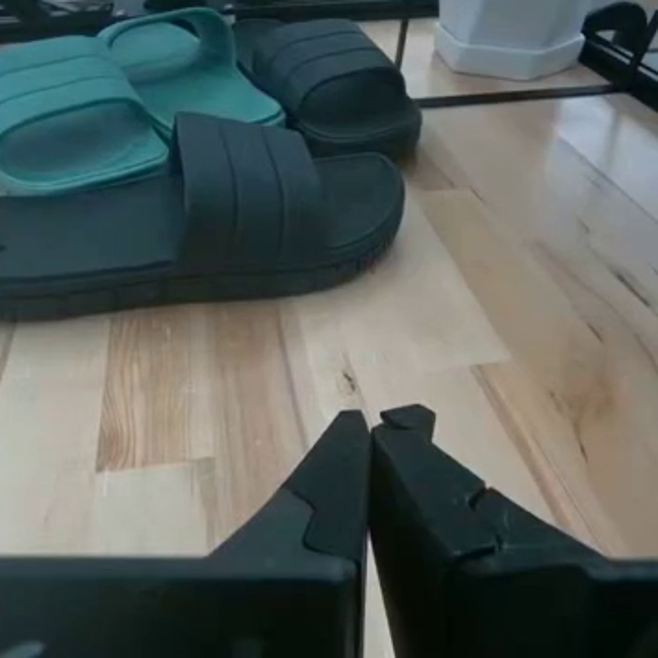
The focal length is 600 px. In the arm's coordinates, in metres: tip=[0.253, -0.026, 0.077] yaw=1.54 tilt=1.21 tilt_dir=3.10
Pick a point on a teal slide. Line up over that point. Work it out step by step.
Teal slide: at (69, 139)
Where the gripper would land: (334, 649)
Error right in the picture ≈ -0.152 m
Error up in the picture ≈ 0.276 m
Picture right, in the arm's axes = (cos(yaw), sin(yaw)) = (cos(1.54), sin(1.54)) = (0.031, 1.000)
Picture up, in the arm's axes = (-sin(yaw), cos(yaw)) = (-1.000, 0.031)
Move = error right × picture right + error up × picture up = -0.152 × (0.031, 1.000) + 0.276 × (-1.000, 0.031) = (-0.281, -0.143) m
New position = tip + move = (0.253, -0.026) + (-0.281, -0.143) = (-0.028, -0.169) m
Length of the move = √((-0.281)² + (-0.143)²) = 0.315 m
Already lined up (within 0.02 m)? 0.315 ≥ 0.02, so no
